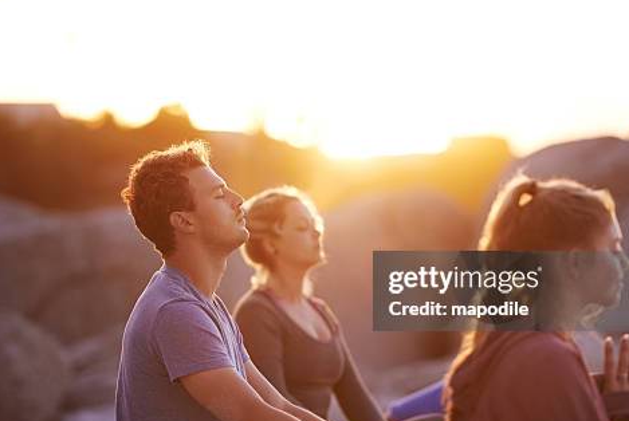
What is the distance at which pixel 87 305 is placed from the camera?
11246 mm

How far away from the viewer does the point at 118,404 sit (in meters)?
2.78

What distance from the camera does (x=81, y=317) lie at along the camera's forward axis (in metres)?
11.3

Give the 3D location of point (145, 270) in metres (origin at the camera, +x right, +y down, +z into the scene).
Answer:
(-1.68, 0.59, 11.33)

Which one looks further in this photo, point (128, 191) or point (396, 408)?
point (396, 408)

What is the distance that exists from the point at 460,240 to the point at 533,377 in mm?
10283

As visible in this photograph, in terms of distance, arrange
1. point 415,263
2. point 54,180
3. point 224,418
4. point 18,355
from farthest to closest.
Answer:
point 54,180, point 415,263, point 18,355, point 224,418

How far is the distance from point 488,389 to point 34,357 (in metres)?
6.00

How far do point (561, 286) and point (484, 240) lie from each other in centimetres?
28

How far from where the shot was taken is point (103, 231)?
1123 centimetres

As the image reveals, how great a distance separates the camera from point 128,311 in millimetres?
11384

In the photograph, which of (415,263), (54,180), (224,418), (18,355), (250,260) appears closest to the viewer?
(224,418)

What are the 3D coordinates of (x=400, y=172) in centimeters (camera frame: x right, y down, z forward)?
(132, -59, 1750)

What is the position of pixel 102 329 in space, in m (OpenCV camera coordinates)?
(-2.11, 1.18, 11.31)

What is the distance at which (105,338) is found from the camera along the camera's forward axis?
10.1 m

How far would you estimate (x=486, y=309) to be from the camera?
9.67ft

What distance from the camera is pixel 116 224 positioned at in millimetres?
11320

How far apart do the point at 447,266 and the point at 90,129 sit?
11.7 metres

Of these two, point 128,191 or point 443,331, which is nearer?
point 128,191

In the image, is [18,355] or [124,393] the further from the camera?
[18,355]

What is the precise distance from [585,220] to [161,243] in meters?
1.03

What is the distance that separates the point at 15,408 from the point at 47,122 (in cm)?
1345

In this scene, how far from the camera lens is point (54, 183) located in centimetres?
2020
